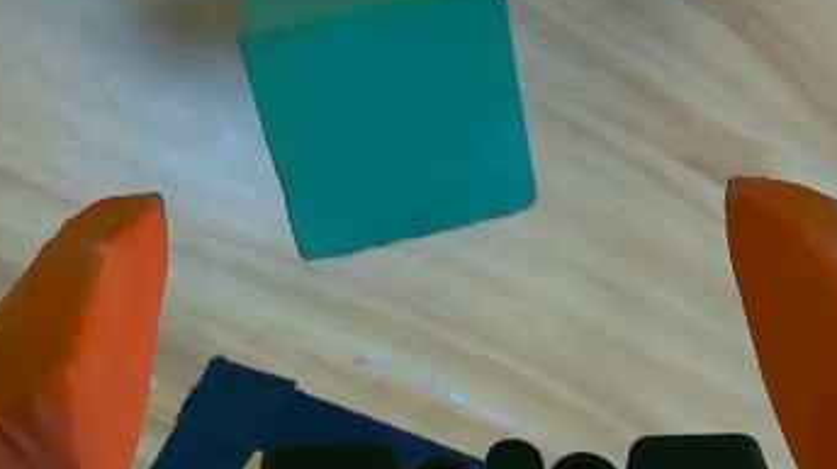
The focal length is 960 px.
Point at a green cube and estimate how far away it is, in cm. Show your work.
Location: (378, 40)
Endpoints: (261, 120), (514, 62)
Span in pixels = √((514 - 261)² + (120 - 62)²) = 260 px
True span ≈ 4.0 cm
Depth = focal length × true span / span in pixels = 960 × 4.0 / 260 = 14.8 cm
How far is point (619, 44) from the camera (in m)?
0.191
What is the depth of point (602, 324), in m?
0.220
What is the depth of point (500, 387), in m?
0.225
